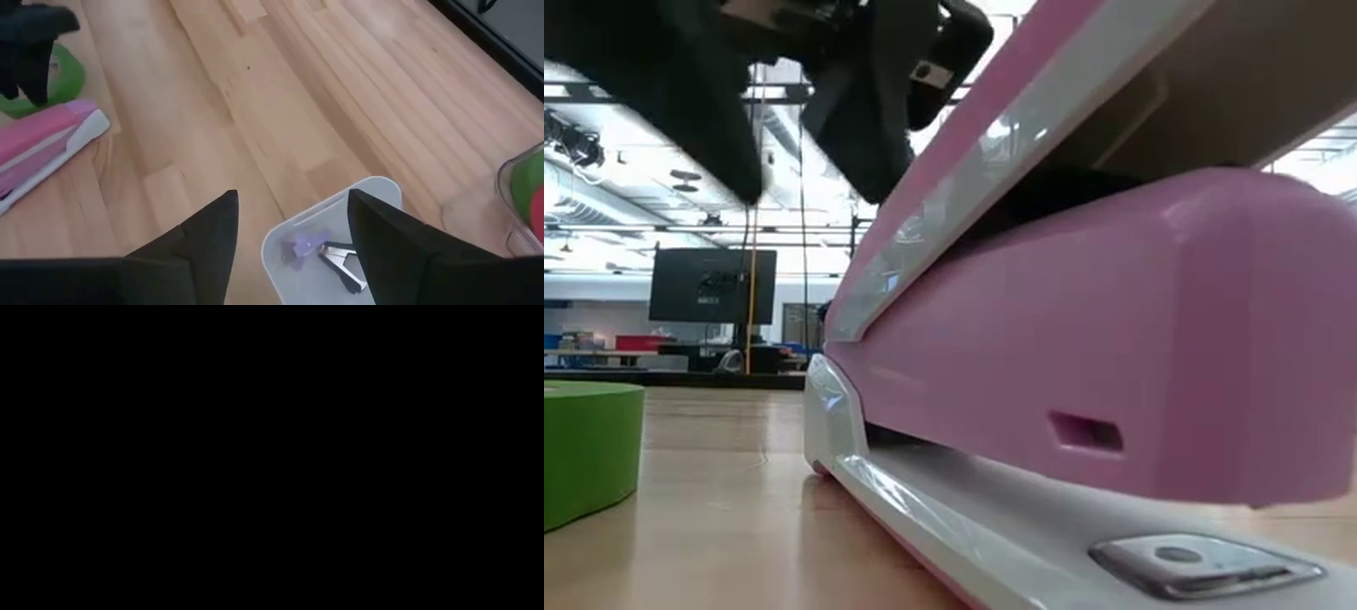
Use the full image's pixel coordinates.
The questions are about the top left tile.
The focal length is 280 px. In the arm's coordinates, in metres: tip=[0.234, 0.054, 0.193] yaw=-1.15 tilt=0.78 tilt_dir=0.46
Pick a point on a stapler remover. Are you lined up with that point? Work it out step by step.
Stapler remover: pixel (336, 255)
Where the gripper would land if it went straight down: (288, 246)
Offset right in the image: about 0.050 m
Offset up in the image: about -0.006 m
Image right, in the arm's axes = (cos(yaw), sin(yaw)) = (cos(-1.15), sin(-1.15)) = (0.408, -0.913)
Image up, in the arm's axes = (-sin(yaw), cos(yaw)) = (0.913, 0.408)
Move = offset right * image right + offset up * image up = 0.050 * (0.408, -0.913) + (-0.006) * (0.913, 0.408) = (0.015, -0.048) m
Target = tip + move = (0.234, 0.054) + (0.015, -0.048) = (0.249, 0.006) m
Length of the move = sqrt(0.015^2 + (-0.048)^2) = 0.050 m
Lined up (within 0.02 m)? 0.050 >= 0.02, so no
